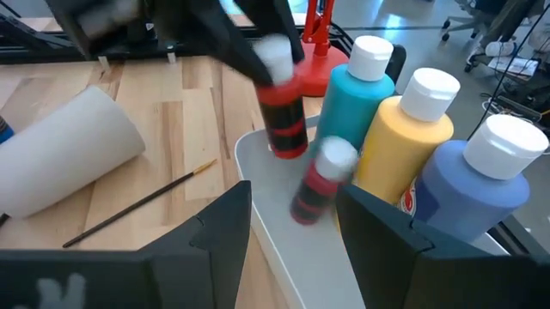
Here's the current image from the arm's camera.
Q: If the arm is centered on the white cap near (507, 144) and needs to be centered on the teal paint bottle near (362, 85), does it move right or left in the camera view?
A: left
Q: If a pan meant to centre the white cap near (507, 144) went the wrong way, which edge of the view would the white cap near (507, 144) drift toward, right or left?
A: right
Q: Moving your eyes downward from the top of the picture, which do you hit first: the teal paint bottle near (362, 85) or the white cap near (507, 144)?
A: the teal paint bottle
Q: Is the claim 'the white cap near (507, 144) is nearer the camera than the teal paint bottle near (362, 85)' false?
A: no
